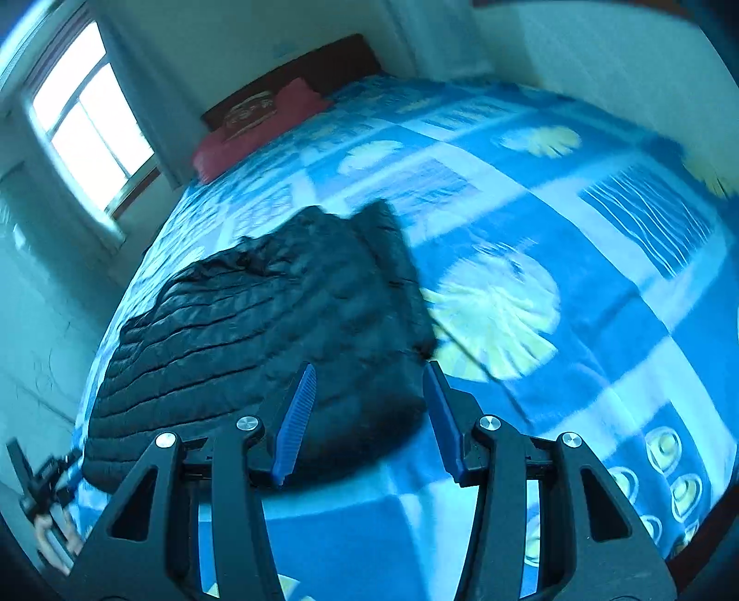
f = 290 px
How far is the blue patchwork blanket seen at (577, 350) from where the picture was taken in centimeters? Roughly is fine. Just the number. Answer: 16
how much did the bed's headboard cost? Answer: can't tell from the photo
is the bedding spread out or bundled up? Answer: spread out over the bed
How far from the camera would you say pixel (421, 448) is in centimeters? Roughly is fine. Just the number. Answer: 16
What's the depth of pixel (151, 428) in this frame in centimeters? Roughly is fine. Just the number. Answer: 21
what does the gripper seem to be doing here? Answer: probably folding a dark padded garment
